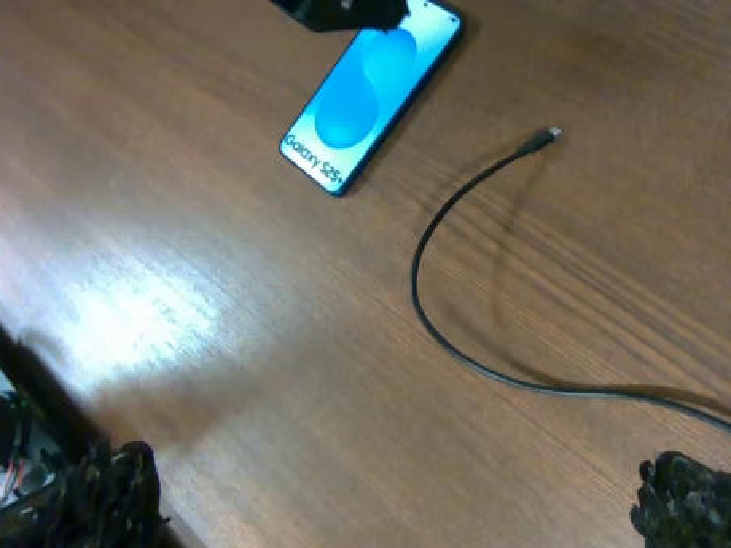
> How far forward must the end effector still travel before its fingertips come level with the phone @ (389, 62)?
35 cm
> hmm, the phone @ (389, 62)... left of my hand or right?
Left
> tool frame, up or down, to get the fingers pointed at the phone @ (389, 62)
Up
